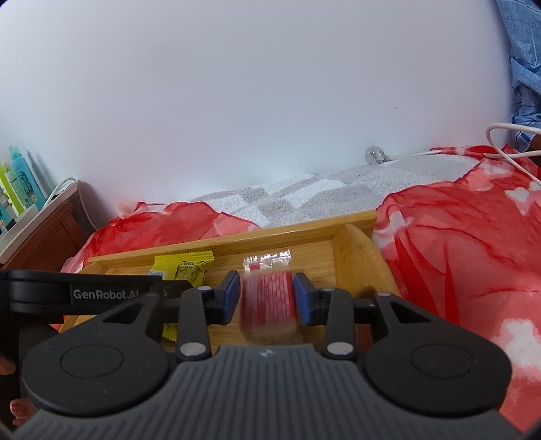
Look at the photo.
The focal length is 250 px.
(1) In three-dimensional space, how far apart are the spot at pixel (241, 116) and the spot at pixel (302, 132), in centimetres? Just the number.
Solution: 10.2
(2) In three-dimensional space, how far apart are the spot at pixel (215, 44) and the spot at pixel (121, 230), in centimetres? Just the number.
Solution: 36.9
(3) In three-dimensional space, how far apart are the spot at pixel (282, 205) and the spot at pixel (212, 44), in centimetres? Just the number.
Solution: 27.6
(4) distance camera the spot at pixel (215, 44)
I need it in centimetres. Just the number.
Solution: 32.2
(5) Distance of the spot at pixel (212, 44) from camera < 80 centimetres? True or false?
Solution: true
